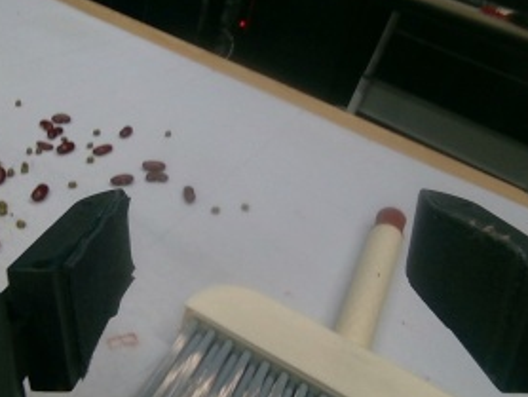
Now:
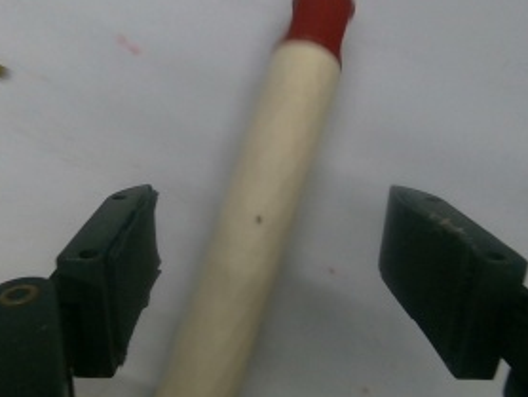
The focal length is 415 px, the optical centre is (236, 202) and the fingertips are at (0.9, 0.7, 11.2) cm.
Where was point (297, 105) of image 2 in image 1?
[387, 245]
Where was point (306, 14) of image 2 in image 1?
[387, 216]
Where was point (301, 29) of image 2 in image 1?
[384, 221]
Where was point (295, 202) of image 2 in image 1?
[390, 275]
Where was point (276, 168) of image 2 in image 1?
[380, 262]
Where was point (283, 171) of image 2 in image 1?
[383, 265]
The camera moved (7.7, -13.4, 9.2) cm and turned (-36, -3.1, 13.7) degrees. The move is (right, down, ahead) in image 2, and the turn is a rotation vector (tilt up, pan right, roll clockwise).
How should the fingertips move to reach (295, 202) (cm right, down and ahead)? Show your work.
In image 1: (390, 275)
Lens distortion: small
With the camera's turn undone = (390, 275) rotated by (36, 3.1, -13.7) degrees = (418, -51)
Disparity in y = -51 - 202 = -253 px
Pixels from centre = -51 - 202 = -253 px
Depth = (focal length * move down - pixels from centre * move ahead) / disparity = (415 * (-13.4) - (-253) * 9.2) / (-253) = (-5561 - (-2327.6)) / (-253) = -3233.4 / (-253) = 12.8 cm
Right of the camera = (x - centre x) * depth / focal length = (295 - 236) * 12.8 / 415 = 1.8 cm
Down from the camera = (y - centre y) * depth / focal length = (202 - 202) * 12.8 / 415 = 0.0 cm
From the fingertips = (right, down, depth) - fingertips = (1.8, 0.0, 12.8) - (0.9, 0.7, 11.2) = (0.9, -0.7, 1.6) cm
Between the fingers? no
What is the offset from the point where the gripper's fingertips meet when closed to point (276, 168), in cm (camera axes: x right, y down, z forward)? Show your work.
In image 1: (380, 262)
Lens distortion: small
With the camera's turn undone = (380, 262) rotated by (36, 3.1, -13.7) degrees = (407, -65)
Disparity in y = -65 - 168 = -233 px
Pixels from centre = -65 - 202 = -267 px
Depth = (focal length * move down - pixels from centre * move ahead) / disparity = (415 * (-13.4) - (-267) * 9.2) / (-233) = (-5561 - (-2456.4)) / (-233) = -3104.6 / (-233) = 13.3 cm
Right of the camera = (x - centre x) * depth / focal length = (276 - 236) * 13.3 / 415 = 1.3 cm
Down from the camera = (y - centre y) * depth / focal length = (168 - 202) * 13.3 / 415 = -1.1 cm
From the fingertips = (right, down, depth) - fingertips = (1.3, -1.1, 13.3) - (0.9, 0.7, 11.2) = (0.4, -1.8, 2.1) cm
Between the fingers? no
